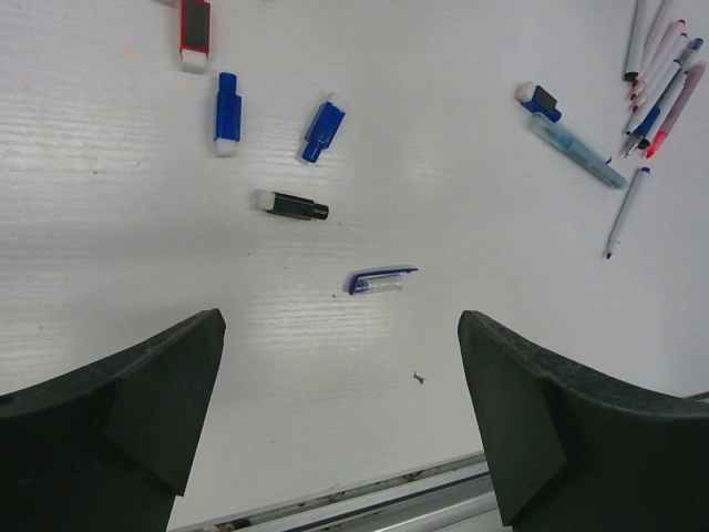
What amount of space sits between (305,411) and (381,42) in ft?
0.755

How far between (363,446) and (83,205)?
0.222 metres

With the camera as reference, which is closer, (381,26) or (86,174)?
(86,174)

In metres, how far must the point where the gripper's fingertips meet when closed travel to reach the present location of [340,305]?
0.123

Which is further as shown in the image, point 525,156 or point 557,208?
point 557,208

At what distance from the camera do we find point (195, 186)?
225 millimetres

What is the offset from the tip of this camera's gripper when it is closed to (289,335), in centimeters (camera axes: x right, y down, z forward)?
(-3.5, 2.2, 11.1)

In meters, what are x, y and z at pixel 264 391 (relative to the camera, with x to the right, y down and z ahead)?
(-0.056, 0.071, 0.258)

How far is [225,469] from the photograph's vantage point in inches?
10.03

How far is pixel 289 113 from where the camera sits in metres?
0.240

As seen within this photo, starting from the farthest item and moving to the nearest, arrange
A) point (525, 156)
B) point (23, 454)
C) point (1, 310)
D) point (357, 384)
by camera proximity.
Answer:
1. point (525, 156)
2. point (357, 384)
3. point (1, 310)
4. point (23, 454)

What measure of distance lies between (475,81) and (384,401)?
0.226m

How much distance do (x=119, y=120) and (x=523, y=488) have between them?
0.222m

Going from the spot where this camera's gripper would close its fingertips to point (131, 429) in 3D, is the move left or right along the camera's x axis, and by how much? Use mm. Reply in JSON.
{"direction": "left", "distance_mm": 42}

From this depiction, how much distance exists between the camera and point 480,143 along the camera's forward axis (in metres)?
0.300

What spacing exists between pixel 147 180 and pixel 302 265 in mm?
94

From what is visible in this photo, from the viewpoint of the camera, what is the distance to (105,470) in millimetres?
82

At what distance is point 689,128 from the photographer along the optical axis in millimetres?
403

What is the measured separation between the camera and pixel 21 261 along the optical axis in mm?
197

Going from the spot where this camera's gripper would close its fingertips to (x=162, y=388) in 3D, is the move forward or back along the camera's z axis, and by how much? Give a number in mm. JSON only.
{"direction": "back", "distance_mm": 44}

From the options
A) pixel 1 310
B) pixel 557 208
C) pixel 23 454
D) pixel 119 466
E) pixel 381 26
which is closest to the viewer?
pixel 23 454

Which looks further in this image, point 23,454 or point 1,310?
point 1,310

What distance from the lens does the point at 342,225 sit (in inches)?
10.41

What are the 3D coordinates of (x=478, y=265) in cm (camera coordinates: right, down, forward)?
(8.8, -0.5, 31.5)

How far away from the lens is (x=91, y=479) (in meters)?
0.078

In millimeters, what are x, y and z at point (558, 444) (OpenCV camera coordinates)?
(37, 32, 78)

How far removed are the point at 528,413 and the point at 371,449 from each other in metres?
0.228
